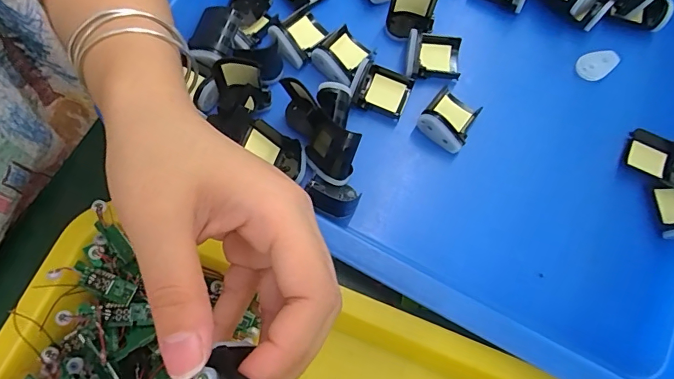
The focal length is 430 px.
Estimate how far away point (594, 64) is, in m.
0.329
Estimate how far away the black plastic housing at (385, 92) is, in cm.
31.7
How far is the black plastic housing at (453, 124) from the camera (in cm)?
31.0
